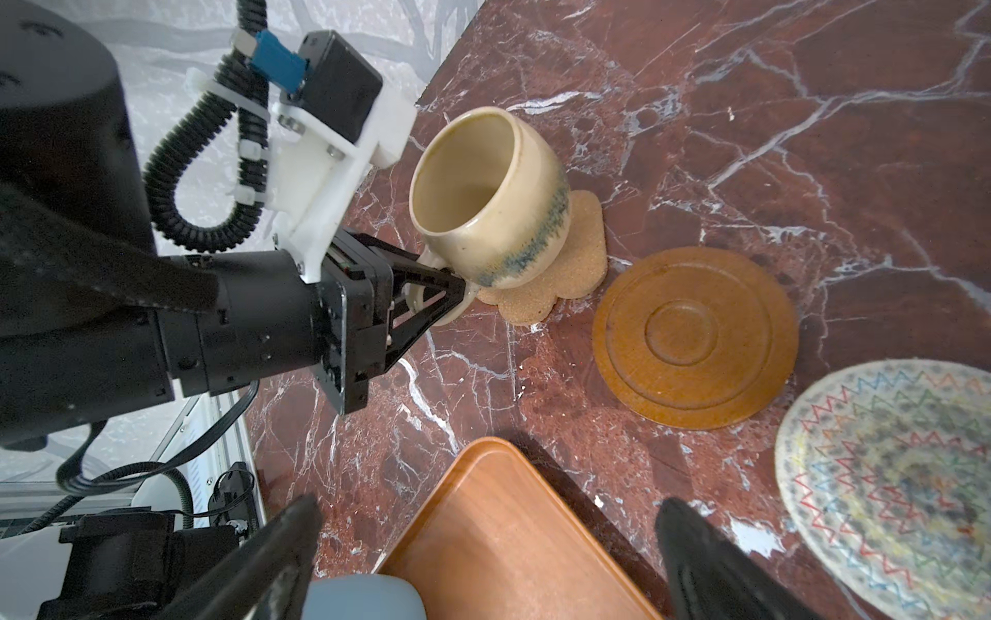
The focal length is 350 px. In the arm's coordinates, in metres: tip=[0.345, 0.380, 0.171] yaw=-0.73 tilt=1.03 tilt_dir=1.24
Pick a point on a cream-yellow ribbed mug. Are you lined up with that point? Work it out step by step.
Cream-yellow ribbed mug: pixel (514, 227)
Spot straight below the gripper: (616, 497)
Offset right in the picture ≈ -0.012 m
Offset up in the picture ≈ 0.130 m
Picture right, in the arm's axes = (cos(yaw), sin(yaw)) = (cos(-0.73), sin(-0.73)) = (0.745, -0.667)
Picture up, in the arm's axes = (-sin(yaw), cos(yaw)) = (0.667, 0.745)
Move = offset right × picture right + offset up × picture up = -0.012 × (0.745, -0.667) + 0.130 × (0.667, 0.745) = (0.078, 0.105) m
New position = tip + move = (0.345, 0.380) + (0.078, 0.105) = (0.423, 0.485) m
Length of the move = √(0.078² + 0.105²) = 0.131 m
Lined up (within 0.02 m)? 0.131 ≥ 0.02, so no
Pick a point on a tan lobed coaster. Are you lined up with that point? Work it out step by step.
Tan lobed coaster: pixel (573, 276)
Spot straight below the gripper: (616, 497)
Offset right in the picture ≈ -0.007 m
Offset up in the picture ≈ 0.144 m
Picture right, in the arm's axes = (cos(yaw), sin(yaw)) = (cos(-0.73), sin(-0.73)) = (0.745, -0.667)
Picture up, in the arm's axes = (-sin(yaw), cos(yaw)) = (0.667, 0.745)
Move = offset right × picture right + offset up × picture up = -0.007 × (0.745, -0.667) + 0.144 × (0.667, 0.745) = (0.091, 0.112) m
New position = tip + move = (0.345, 0.380) + (0.091, 0.112) = (0.436, 0.492) m
Length of the move = √(0.091² + 0.112²) = 0.144 m
Lined up (within 0.02 m)? 0.144 ≥ 0.02, so no
